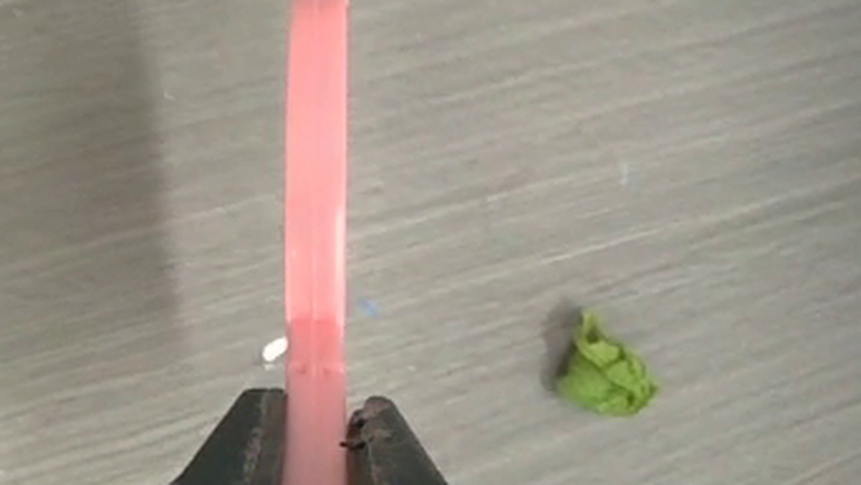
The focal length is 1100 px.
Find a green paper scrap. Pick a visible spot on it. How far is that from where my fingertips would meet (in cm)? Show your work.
Where the fingertips would meet: at (310, 422), depth ≈ 14.9 cm
Green paper scrap: at (609, 387), depth ≈ 40.1 cm
Forward = object depth - fingertip depth = 40.1 - 14.9 = 25.2 cm
Right of the fingertips ≈ 10.5 cm
Down from the fingertips ≈ 1.8 cm
Straight-line distance = sqrt(forward^2 + right^2 + down^2) = sqrt(25.2^2 + 10.5^2 + 1.8^2) = 27.4 cm
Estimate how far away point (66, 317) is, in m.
0.371
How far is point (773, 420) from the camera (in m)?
0.447
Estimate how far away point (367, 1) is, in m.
0.388
